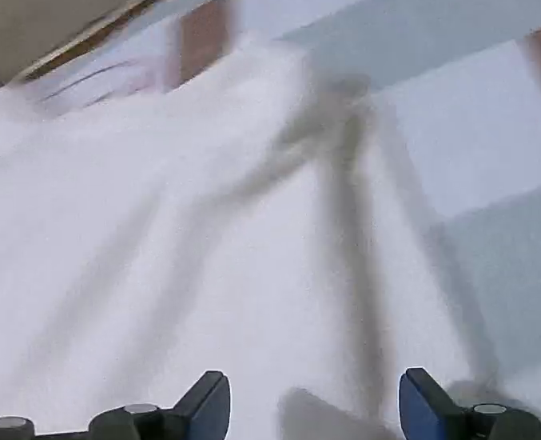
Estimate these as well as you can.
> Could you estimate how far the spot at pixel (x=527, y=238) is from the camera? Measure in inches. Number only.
7.8
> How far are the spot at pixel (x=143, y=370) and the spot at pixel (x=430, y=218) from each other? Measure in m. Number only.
0.144
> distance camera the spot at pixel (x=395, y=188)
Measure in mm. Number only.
238
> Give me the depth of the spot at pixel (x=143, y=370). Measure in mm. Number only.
265
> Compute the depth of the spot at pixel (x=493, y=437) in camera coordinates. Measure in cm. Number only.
8.6
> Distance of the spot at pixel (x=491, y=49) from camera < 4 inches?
No
